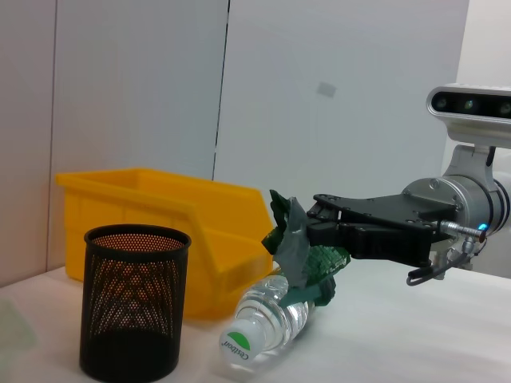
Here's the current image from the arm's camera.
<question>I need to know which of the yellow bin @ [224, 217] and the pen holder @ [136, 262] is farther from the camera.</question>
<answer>the yellow bin</answer>
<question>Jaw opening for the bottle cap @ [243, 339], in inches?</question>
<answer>1.4 inches</answer>
